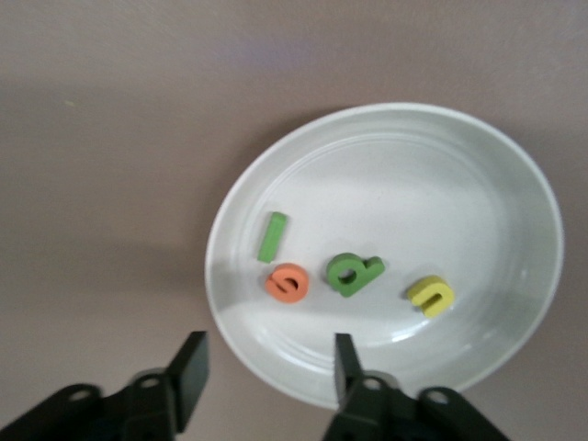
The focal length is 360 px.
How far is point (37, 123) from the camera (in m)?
0.19
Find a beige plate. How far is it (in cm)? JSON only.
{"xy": [478, 175], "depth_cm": 19.3}
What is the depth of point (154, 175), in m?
0.20
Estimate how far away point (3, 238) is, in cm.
22.0
